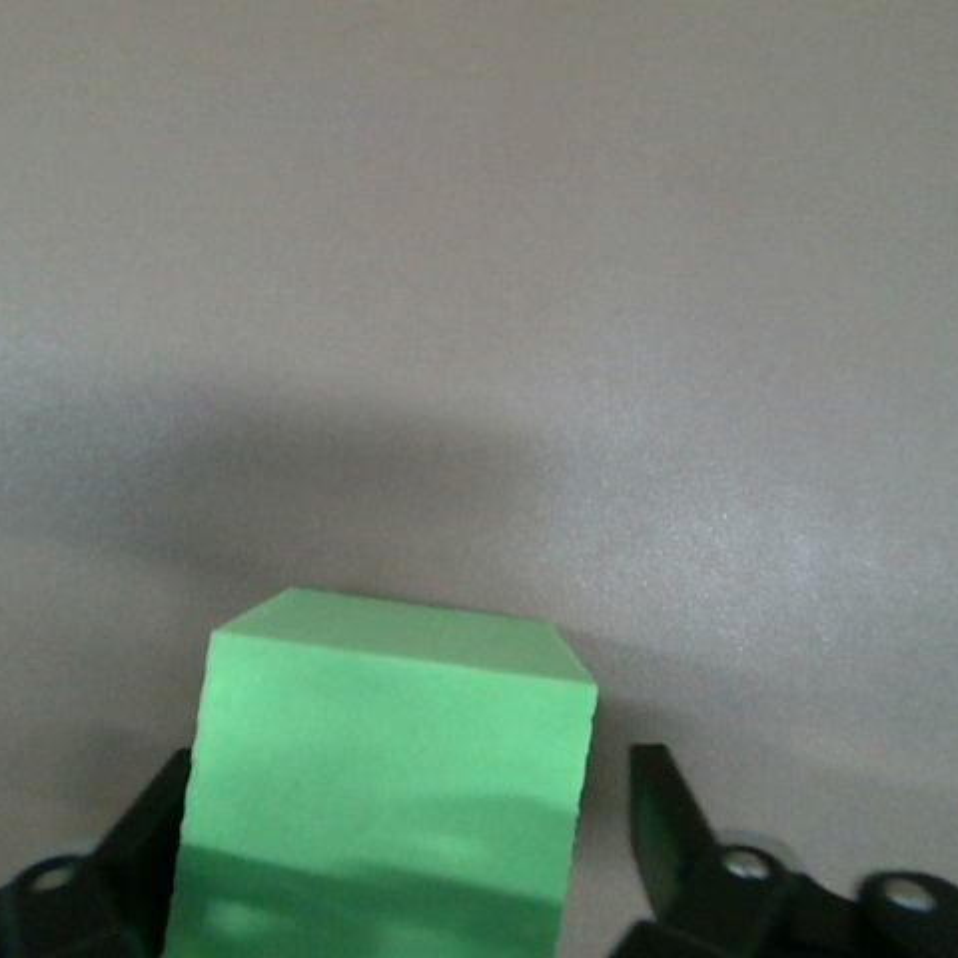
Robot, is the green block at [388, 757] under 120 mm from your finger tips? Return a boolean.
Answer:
True
